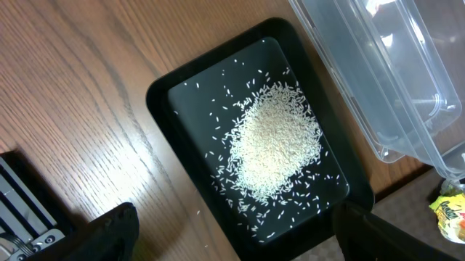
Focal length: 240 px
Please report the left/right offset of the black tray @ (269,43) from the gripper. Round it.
right by 4 centimeters
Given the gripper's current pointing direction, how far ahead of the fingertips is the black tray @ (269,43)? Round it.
25 centimeters
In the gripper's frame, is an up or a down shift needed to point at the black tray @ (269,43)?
up
